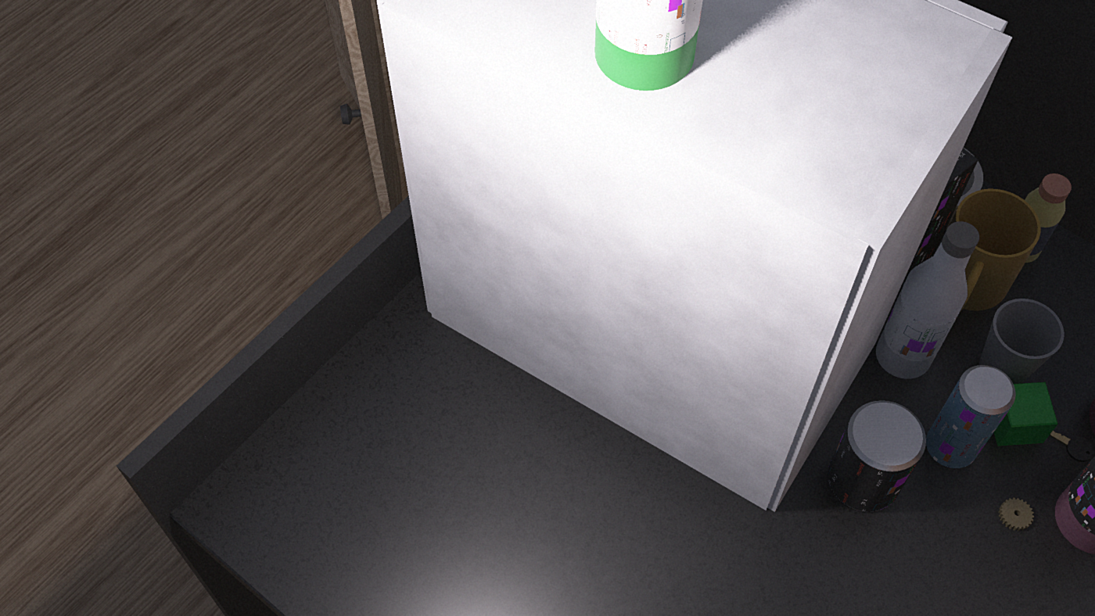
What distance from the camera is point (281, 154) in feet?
7.74

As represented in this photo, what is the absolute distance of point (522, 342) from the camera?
4.341 feet

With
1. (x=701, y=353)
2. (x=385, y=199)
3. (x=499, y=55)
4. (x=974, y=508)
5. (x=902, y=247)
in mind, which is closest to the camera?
(x=499, y=55)

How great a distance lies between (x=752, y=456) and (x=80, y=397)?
1.31m

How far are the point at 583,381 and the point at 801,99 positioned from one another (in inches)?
17.96

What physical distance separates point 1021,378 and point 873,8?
519mm

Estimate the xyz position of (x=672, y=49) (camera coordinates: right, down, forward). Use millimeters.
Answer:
(89, -185, 917)

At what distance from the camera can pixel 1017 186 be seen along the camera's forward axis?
6.540ft

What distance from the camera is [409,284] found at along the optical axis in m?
1.43

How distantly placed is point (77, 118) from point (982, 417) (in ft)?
5.98

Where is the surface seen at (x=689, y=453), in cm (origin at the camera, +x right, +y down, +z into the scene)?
(14.4, 14.7, 129.3)

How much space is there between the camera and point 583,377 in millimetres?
1302

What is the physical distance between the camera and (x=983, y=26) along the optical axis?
0.98 metres

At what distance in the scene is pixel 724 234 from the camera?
37.94 inches

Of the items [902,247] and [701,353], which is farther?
[701,353]

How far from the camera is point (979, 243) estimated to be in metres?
1.44

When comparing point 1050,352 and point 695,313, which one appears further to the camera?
point 1050,352
